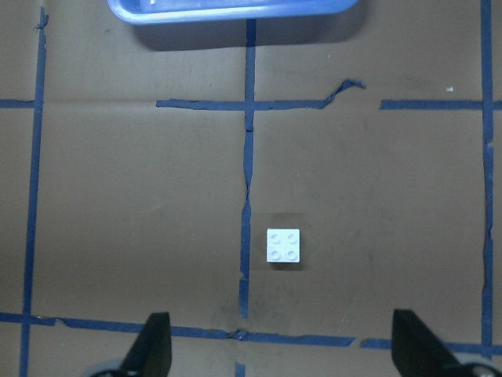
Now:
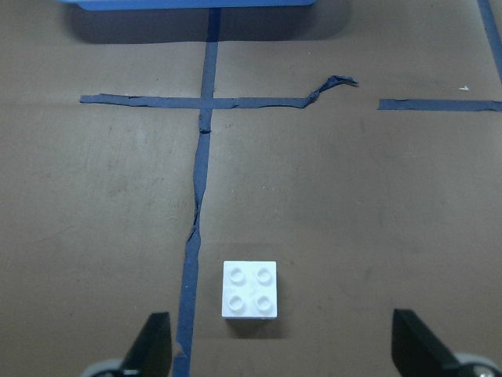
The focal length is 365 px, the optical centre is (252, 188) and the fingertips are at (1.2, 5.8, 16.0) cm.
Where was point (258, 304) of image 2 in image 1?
[288, 255]
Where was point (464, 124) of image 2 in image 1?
[445, 121]
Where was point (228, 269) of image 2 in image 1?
[270, 235]
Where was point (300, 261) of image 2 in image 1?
[314, 224]
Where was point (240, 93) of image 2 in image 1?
[274, 96]
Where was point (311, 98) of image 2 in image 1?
[328, 100]
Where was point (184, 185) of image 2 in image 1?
[237, 172]
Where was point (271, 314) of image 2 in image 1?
[295, 260]
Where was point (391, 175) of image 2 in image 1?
[382, 164]
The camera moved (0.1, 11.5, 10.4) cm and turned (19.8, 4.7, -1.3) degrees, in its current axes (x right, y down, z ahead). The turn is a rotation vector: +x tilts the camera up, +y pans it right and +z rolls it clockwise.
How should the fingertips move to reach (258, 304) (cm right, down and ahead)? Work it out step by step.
Same point in image 1: (288, 255)
Lens distortion: small
With the camera's turn undone = (288, 255) rotated by (-19.8, -4.7, 1.3) degrees = (257, 400)
Parallax in y = 400 − 304 = 96 px
Pixels from centre = 400 − 188 = 212 px
Depth = (focal length × move down − pixels from centre × move ahead) ÷ parallax = (365 × 11.5 − 212 × 10.4) ÷ 96 = (4197.5 − 2204.8) ÷ 96 = 1992.7 ÷ 96 = 20.8 cm
Right of the camera = (x − centre x) × depth ÷ focal length = (258 − 252) × 20.8 ÷ 365 = 0.3 cm
Down from the camera = (y − centre y) × depth ÷ focal length = (304 − 188) × 20.8 ÷ 365 = 6.6 cm
From the fingertips = (right, down, depth) − fingertips = (0.3, 6.6, 20.8) − (1.2, 5.8, 16.0) = (-0.9, 0.8, 4.8) cm
Between the fingers? no
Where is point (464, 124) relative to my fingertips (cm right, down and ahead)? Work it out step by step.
Same point in image 1: (445, 121)
Lens distortion: small
With the camera's turn undone = (445, 121) rotated by (-19.8, -4.7, 1.3) degrees = (408, 253)
Parallax in y = 253 − 124 = 129 px
Pixels from centre = 253 − 188 = 65 px
Depth = (focal length × move down − pixels from centre × move ahead) ÷ parallax = (365 × 11.5 − 65 × 10.4) ÷ 129 = (4197.5 − 676) ÷ 129 = 3521.5 ÷ 129 = 27.3 cm
Right of the camera = (x − centre x) × depth ÷ focal length = (464 − 252) × 27.3 ÷ 365 = 15.9 cm
Down from the camera = (y − centre y) × depth ÷ focal length = (124 − 188) × 27.3 ÷ 365 = -4.8 cm
From the fingertips = (right, down, depth) − fingertips = (15.9, -4.8, 27.3) − (1.2, 5.8, 16.0) = (14.7, -10.6, 11.3) cm
Between the fingers? no
